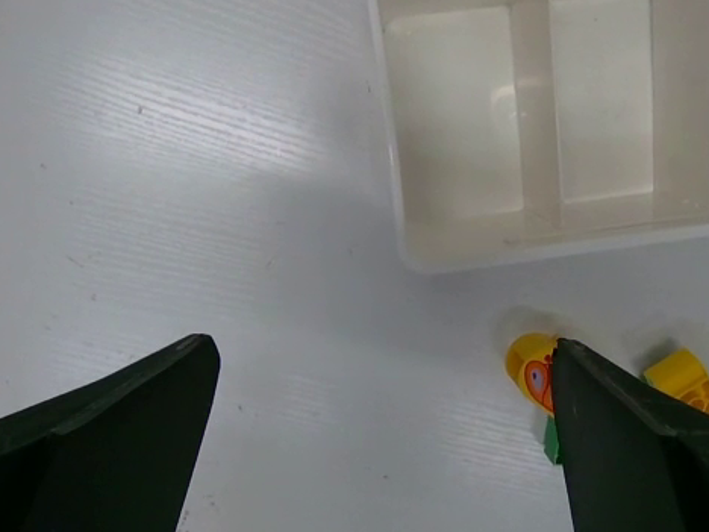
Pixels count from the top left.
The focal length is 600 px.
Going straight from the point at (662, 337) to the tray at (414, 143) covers 8.6 in.
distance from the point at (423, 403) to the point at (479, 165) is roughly 6.3 in
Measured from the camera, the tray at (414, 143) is 14.2 in away.
